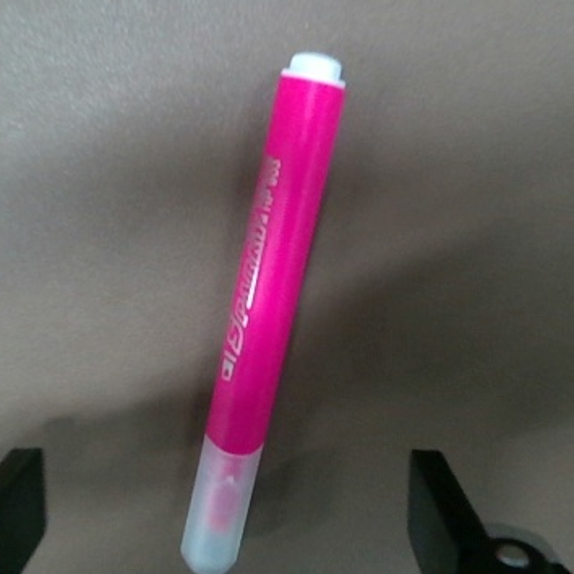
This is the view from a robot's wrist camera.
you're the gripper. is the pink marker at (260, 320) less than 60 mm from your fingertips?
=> yes
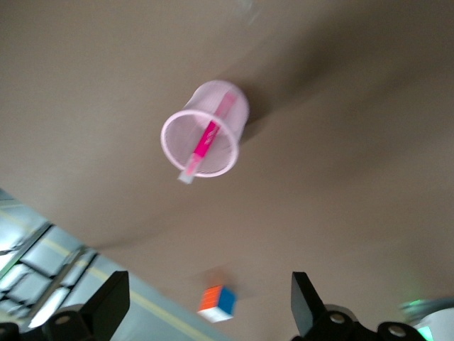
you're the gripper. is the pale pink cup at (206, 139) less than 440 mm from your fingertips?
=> yes
